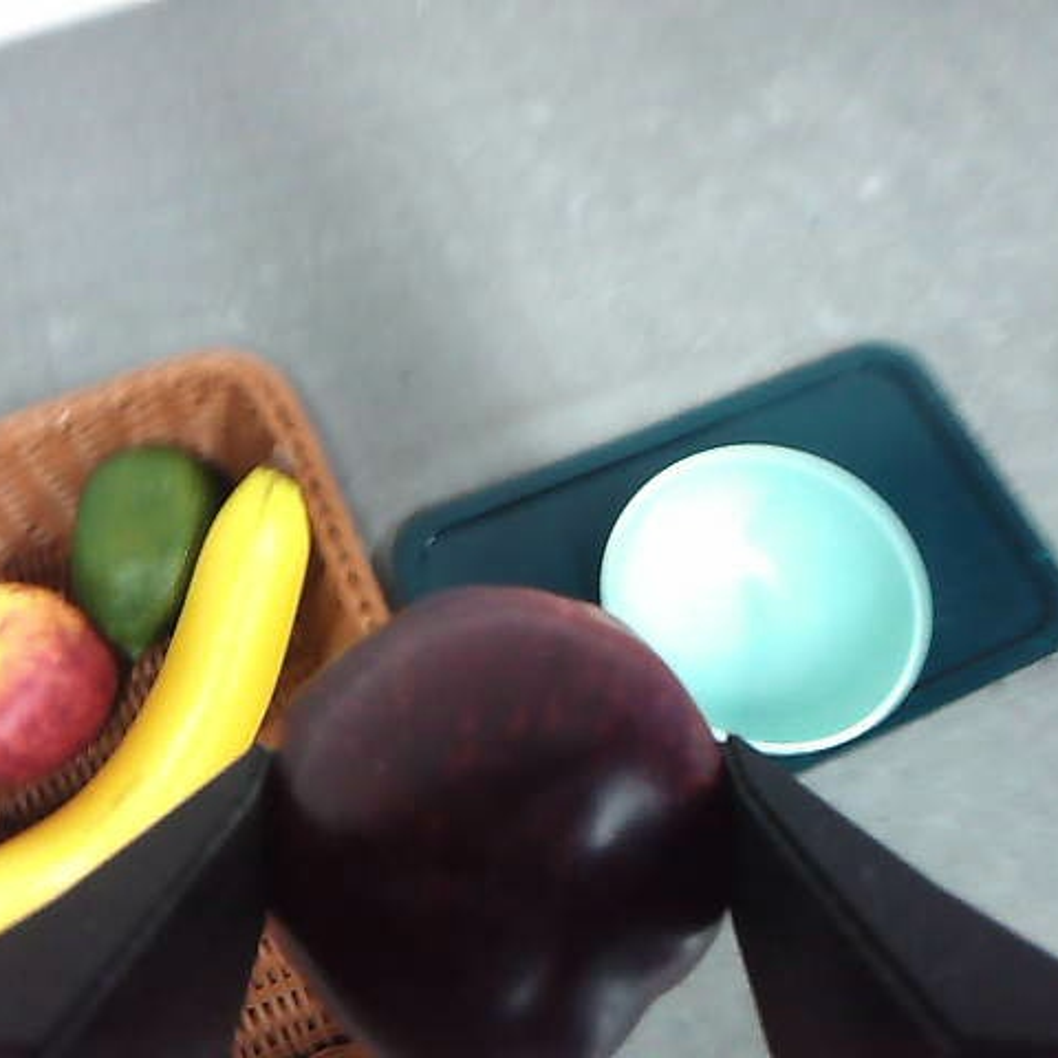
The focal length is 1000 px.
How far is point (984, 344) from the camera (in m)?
0.490
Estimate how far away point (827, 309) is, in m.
0.497
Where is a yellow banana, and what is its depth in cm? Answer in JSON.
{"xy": [157, 739], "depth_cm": 36.0}
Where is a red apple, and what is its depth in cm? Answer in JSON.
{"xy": [3, 682], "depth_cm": 34.3}
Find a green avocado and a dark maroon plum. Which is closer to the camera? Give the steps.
Green avocado: pixel (137, 541), depth ~ 37.5 cm
Dark maroon plum: pixel (497, 827), depth ~ 9.6 cm
Depths: 9.6 < 37.5
Closer: dark maroon plum
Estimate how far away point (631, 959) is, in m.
0.098
